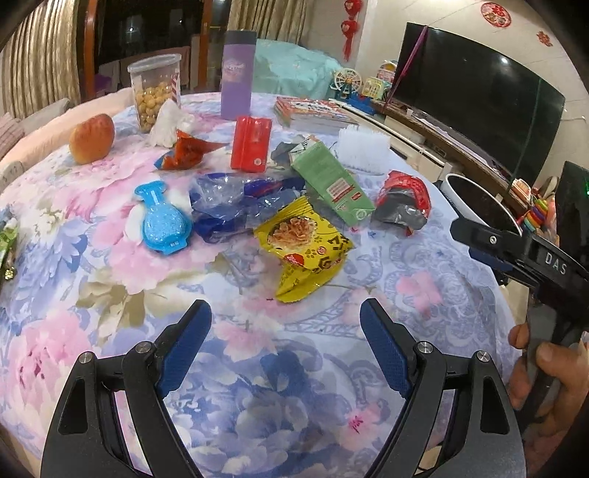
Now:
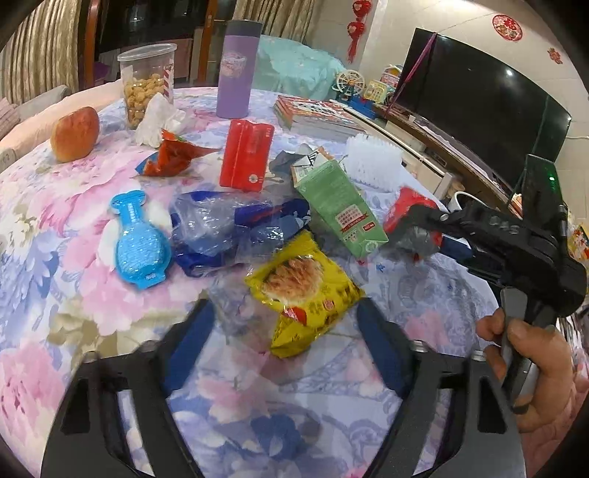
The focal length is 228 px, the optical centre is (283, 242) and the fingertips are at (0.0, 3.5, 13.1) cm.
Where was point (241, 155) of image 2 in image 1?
[246, 144]
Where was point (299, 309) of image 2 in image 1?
[298, 255]
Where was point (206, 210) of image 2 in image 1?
[220, 187]
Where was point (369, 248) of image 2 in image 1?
[359, 216]
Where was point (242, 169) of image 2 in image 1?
[248, 155]
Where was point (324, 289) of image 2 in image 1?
[317, 239]
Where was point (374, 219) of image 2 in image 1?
[360, 190]
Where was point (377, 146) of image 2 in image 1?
[366, 134]
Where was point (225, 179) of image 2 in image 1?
[235, 163]
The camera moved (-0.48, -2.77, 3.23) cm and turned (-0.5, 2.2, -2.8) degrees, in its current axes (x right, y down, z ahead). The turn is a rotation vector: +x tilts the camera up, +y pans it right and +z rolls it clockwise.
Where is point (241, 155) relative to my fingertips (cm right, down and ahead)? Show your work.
Match in image 1: (246, 144)
Lens distortion: too large to triangulate
Depth ≈ 14.5 cm
Right of the camera ≈ -2.8 cm
Down from the camera ≈ -5.9 cm
Offset = (right, down, depth) - fingertips = (-2.8, -5.9, 14.5) - (0.0, 3.5, 13.1) = (-2.8, -9.4, 1.4) cm
Between the fingers? no
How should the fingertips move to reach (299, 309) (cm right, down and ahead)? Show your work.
Match in image 1: (298, 255)
Lens distortion: small
With the camera's turn undone = (298, 255) rotated by (0.5, -2.2, 2.8) degrees = (289, 253)
Parallax in y = 253 - 309 = -56 px
Pixels from centre = 253 - 242 = 11 px
Depth = (focal length · move down - pixels from centre · move ahead) / parallax = (228 · (-2.77) - 11 · 3.23) / (-56) = (-631.56 - 35.53) / (-56) = -667.09 / (-56) = 11.9 cm
Right of the camera ≈ 0.9 cm
Down from the camera ≈ 3.7 cm
Offset = (right, down, depth) - fingertips = (0.9, 3.7, 11.9) - (0.0, 3.5, 13.1) = (0.9, 0.2, -1.2) cm
Between the fingers? yes
